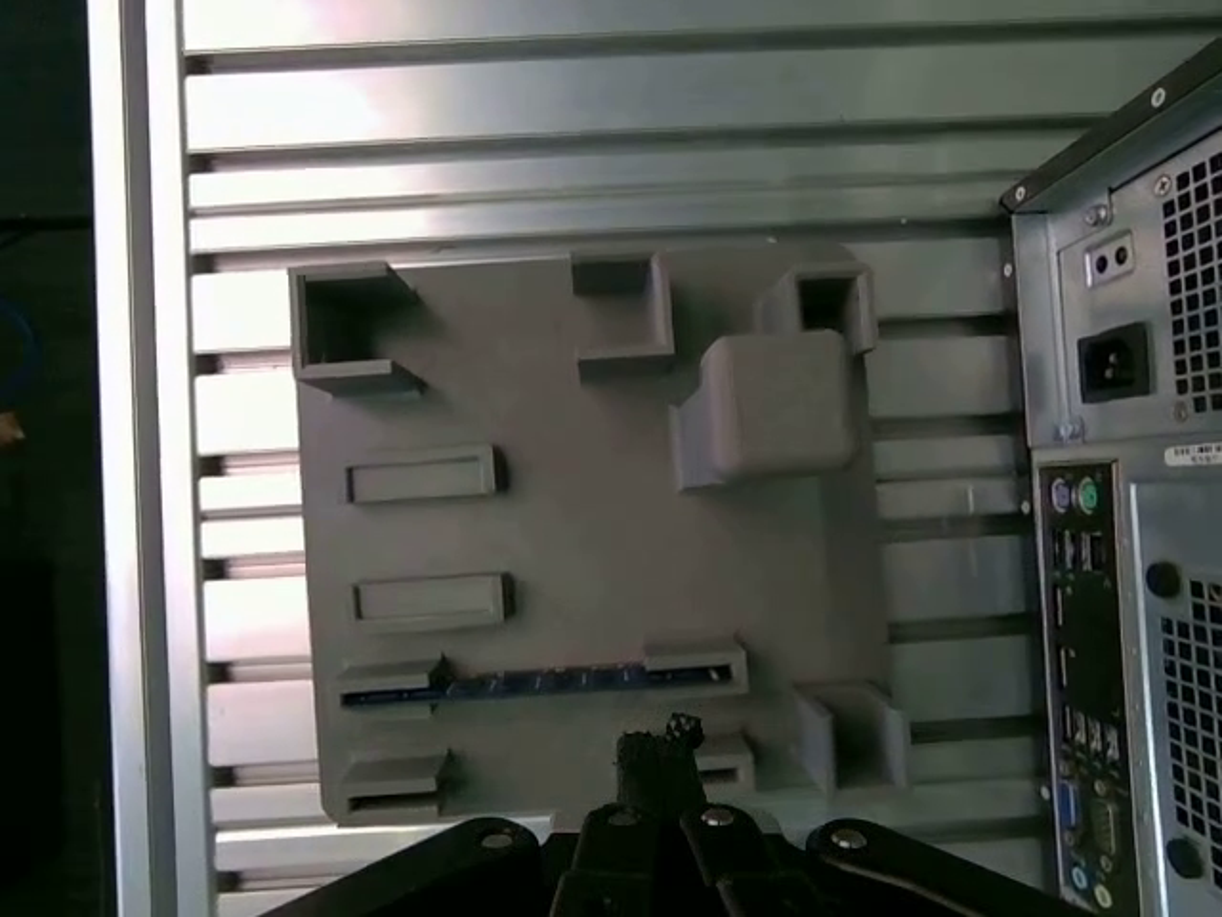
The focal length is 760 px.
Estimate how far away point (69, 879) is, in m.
1.05
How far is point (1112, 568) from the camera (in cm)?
24.4
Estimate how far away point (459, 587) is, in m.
0.27
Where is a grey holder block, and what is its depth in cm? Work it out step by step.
Pixel: (770, 411)
Opposite edges: (752, 335), (769, 476)
Size in pixels = √((769 − 752)² + (476 − 335)²) = 142 px
True size ≈ 2.8 cm
Depth = focal length × true size ÷ size in pixels = 760 × 2.8 ÷ 142 = 15.0 cm
